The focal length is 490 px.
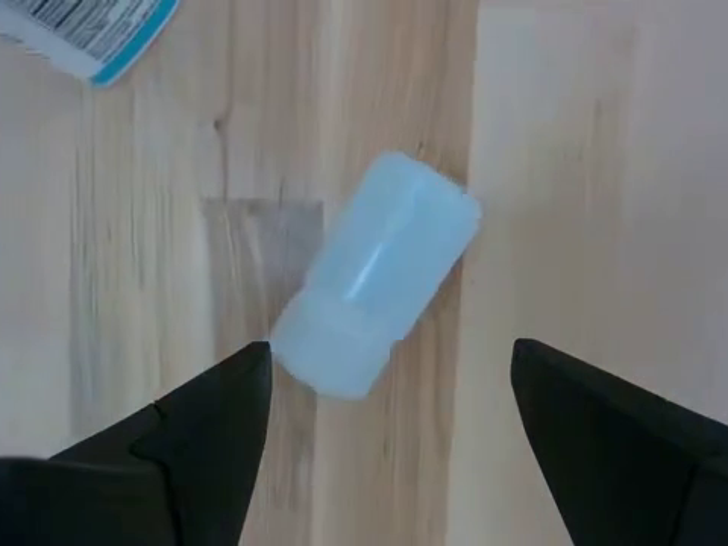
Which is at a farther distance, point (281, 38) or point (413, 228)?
point (281, 38)

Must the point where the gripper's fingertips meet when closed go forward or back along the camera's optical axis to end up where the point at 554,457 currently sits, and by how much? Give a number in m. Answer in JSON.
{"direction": "back", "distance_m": 0.020}

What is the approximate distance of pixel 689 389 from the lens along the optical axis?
0.485ft

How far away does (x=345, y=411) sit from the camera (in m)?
0.159

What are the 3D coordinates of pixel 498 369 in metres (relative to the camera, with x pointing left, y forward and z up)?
(-0.041, 0.153, -0.030)

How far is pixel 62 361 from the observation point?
16.9cm

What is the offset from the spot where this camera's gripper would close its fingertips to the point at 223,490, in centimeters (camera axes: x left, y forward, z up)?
(2.8, -3.3, -1.4)

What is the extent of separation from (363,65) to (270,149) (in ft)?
0.127

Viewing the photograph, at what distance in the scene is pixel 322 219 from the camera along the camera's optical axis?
0.156 metres

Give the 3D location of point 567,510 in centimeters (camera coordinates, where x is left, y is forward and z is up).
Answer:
(-3.5, 8.5, -4.1)

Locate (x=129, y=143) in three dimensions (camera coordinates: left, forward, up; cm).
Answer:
(7.9, 16.2, 4.3)

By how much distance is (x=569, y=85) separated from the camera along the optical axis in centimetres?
14.7

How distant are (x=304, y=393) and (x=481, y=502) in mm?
66

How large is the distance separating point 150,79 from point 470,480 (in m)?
0.167

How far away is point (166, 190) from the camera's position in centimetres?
16.1

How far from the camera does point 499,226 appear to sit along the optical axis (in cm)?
15.1

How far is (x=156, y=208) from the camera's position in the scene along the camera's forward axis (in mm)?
162

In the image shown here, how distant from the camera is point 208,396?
0.076 m

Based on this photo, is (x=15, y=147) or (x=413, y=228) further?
(x=15, y=147)

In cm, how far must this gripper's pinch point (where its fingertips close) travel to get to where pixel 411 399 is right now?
5.2

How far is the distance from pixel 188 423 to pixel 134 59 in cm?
13.7

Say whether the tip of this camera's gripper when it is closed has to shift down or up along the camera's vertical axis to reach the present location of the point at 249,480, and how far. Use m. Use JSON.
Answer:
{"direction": "down", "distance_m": 0.018}

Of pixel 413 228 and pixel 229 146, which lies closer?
pixel 413 228

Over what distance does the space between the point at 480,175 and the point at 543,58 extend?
3.8 cm

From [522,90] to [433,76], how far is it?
27 millimetres
